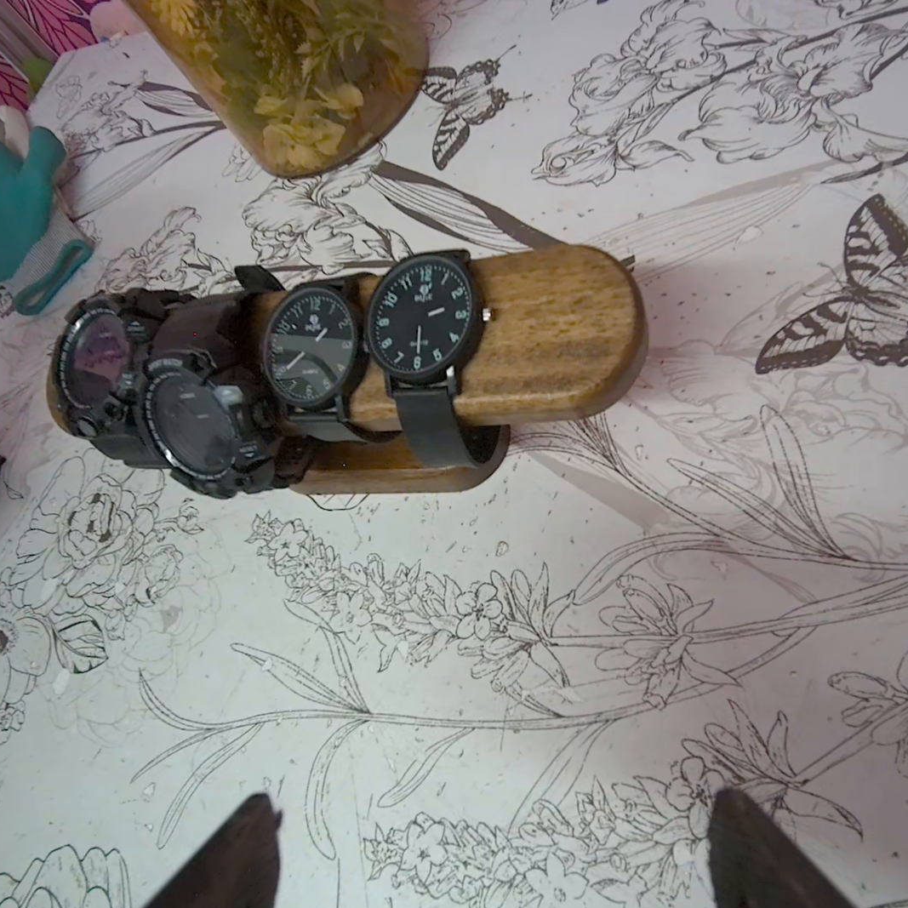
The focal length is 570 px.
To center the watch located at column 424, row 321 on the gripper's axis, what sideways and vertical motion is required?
It's 0.024 meters to the left and 0.053 meters up in the gripper's frame.

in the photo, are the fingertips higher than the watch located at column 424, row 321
No.

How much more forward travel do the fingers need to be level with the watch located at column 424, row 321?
Something like 0.128 meters.

